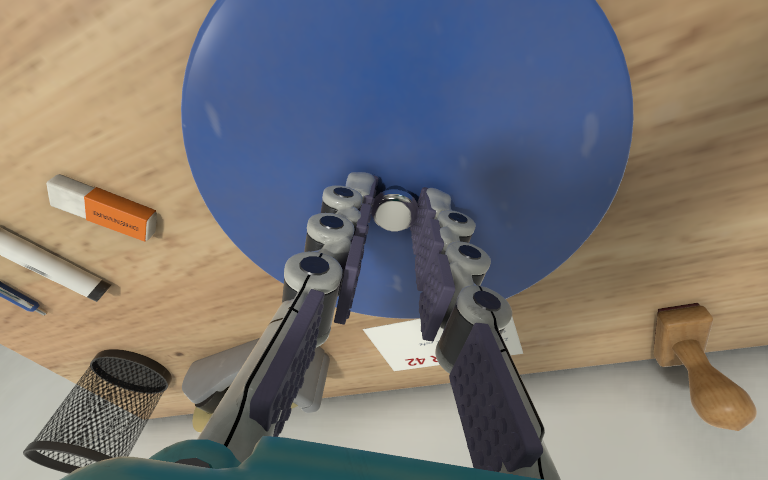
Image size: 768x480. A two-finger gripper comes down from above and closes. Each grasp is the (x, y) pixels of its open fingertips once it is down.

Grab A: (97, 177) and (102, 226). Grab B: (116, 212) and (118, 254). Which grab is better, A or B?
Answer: A

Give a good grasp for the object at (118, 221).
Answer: [[117, 172], [124, 242]]

